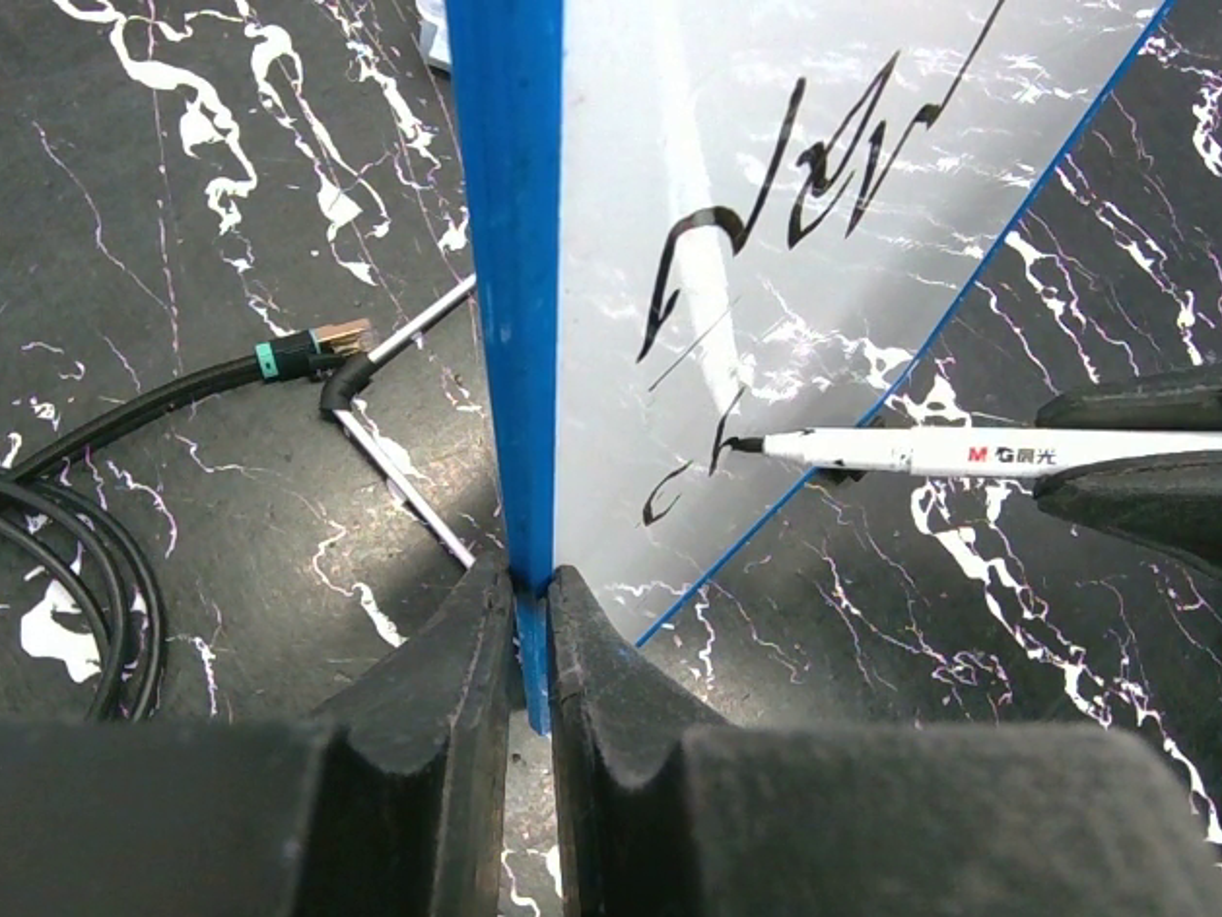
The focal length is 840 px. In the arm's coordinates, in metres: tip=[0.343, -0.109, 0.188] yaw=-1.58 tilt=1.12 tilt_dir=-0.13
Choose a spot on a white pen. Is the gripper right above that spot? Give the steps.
White pen: at (923, 451)
Where the gripper would land: (527, 574)
Offset right in the image ≈ 0.080 m
Offset up in the image ≈ 0.026 m
Image right, in the arm's axes = (cos(yaw), sin(yaw)) = (cos(-1.58), sin(-1.58)) = (-0.009, -1.000)
Image up, in the arm's axes = (-sin(yaw), cos(yaw)) = (1.000, -0.009)
Move = offset right · image right + offset up · image up = 0.080 · (-0.009, -1.000) + 0.026 · (1.000, -0.009) = (0.025, -0.080) m
Target = tip + move = (0.343, -0.109) + (0.025, -0.080) = (0.368, -0.189) m
Distance to move = √(0.025² + (-0.080)²) = 0.084 m
Lined up (within 0.02 m)? 0.084 ≥ 0.02, so no
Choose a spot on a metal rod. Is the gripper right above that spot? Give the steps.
Metal rod: at (346, 416)
Where the gripper would land: (527, 574)
Offset right in the image ≈ -0.032 m
Offset up in the image ≈ 0.077 m
Image right, in the arm's axes = (cos(yaw), sin(yaw)) = (cos(-1.58), sin(-1.58)) = (-0.009, -1.000)
Image up, in the arm's axes = (-sin(yaw), cos(yaw)) = (1.000, -0.009)
Move = offset right · image right + offset up · image up = -0.032 · (-0.009, -1.000) + 0.077 · (1.000, -0.009) = (0.077, 0.031) m
Target = tip + move = (0.343, -0.109) + (0.077, 0.031) = (0.420, -0.078) m
Distance to move = √(0.077² + 0.031²) = 0.083 m
Lined up (within 0.02 m)? 0.083 ≥ 0.02, so no
